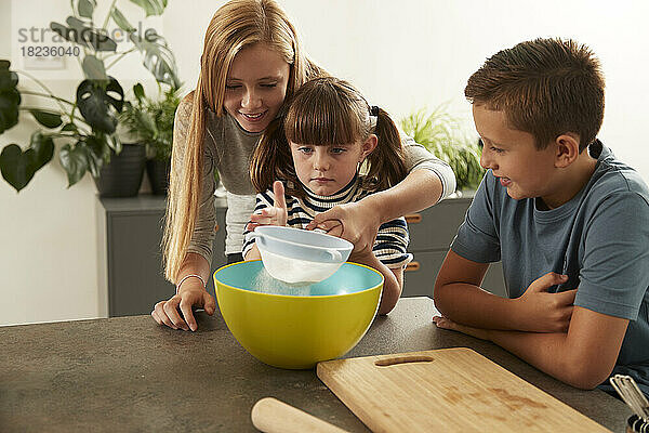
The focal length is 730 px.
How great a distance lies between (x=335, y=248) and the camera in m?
1.10

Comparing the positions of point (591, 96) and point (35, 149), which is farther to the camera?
point (35, 149)

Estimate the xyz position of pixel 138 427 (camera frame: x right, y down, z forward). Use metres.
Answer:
(-0.24, 0.27, 0.94)

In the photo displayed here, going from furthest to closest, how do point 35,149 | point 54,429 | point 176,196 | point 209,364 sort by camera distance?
point 35,149
point 176,196
point 209,364
point 54,429

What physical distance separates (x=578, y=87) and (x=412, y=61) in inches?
107

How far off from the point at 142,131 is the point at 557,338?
2520mm

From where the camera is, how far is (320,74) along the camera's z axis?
1.74 meters

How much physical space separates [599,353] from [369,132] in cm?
68

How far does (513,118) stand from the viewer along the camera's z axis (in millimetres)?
1207

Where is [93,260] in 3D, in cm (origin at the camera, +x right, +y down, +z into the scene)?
(-111, 21, 353)

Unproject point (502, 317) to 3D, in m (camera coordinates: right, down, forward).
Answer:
(0.31, 0.17, 1.26)

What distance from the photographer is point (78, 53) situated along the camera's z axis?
3340 mm

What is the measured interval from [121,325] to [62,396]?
323 mm

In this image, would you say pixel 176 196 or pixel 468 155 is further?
pixel 468 155

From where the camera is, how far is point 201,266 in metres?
1.63

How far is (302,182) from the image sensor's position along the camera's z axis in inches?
61.7

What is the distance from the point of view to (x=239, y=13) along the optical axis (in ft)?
5.26

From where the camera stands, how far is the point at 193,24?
3.47 m

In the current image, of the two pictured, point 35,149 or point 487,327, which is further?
point 35,149

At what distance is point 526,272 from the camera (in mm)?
1359

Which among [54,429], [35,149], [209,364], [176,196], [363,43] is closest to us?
[54,429]

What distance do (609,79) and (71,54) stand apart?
295 centimetres

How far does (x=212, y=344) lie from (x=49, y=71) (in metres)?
2.49
